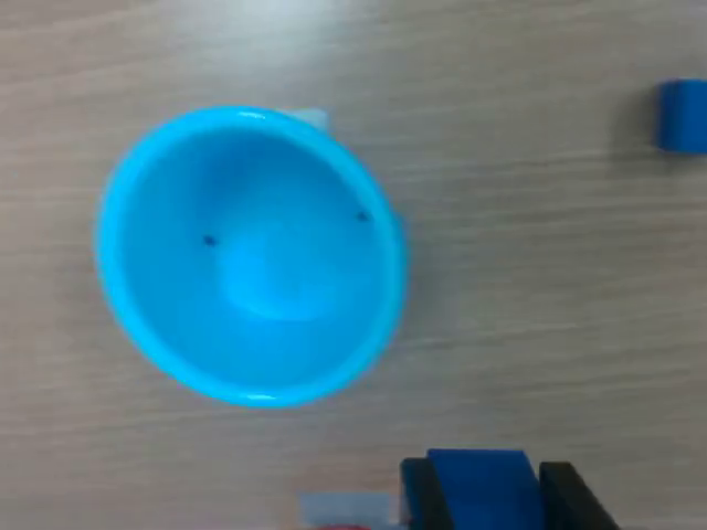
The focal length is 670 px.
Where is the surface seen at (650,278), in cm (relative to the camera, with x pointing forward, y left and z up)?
(28.1, -12.3, -0.5)

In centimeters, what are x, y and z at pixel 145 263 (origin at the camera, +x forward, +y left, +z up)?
(24.0, 7.3, 0.1)

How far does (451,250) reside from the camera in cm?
28.6

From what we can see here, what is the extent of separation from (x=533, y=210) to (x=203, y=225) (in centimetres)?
13.7

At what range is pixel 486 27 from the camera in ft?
0.864

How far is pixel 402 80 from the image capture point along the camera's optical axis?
10.67 inches

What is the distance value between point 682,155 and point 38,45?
0.865 ft

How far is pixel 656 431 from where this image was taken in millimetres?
297

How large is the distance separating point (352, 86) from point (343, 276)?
0.078m

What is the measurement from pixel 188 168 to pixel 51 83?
8.5 centimetres

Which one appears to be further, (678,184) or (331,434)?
(331,434)

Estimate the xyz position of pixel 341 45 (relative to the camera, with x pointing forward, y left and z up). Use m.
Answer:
(0.270, 0.004, 0.088)

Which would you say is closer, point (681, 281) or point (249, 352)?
point (249, 352)

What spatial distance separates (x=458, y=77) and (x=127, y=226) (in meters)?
0.139

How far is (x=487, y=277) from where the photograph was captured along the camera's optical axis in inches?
11.33

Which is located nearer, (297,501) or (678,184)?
(678,184)

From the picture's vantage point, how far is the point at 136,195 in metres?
0.223

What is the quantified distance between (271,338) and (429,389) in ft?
0.253

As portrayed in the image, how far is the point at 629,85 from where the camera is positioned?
0.263 m

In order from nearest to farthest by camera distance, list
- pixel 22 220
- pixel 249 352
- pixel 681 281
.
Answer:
pixel 249 352, pixel 681 281, pixel 22 220

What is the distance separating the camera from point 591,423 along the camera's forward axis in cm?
29.9

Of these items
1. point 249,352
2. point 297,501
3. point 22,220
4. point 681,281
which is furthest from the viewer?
point 297,501

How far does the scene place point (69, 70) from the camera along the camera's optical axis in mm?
283
